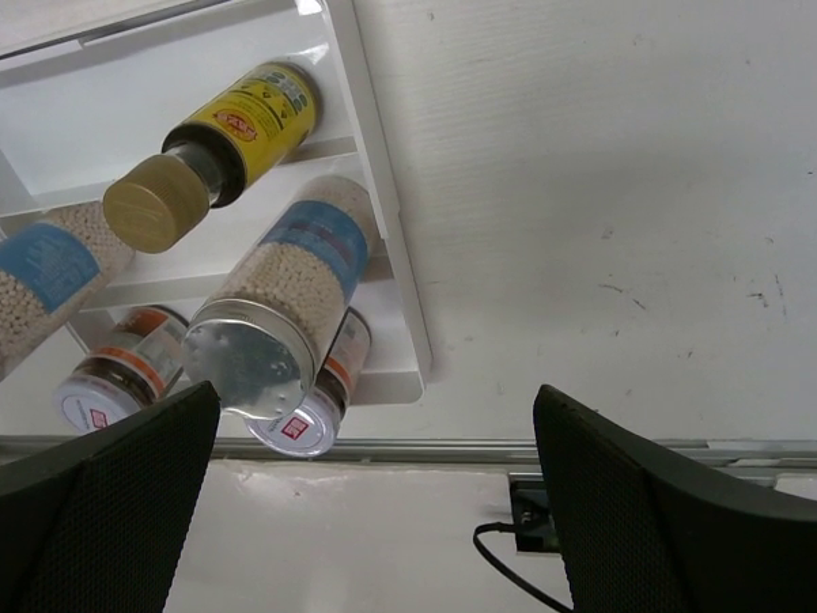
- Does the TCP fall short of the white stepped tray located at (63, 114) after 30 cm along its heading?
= No.
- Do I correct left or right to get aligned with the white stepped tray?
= left
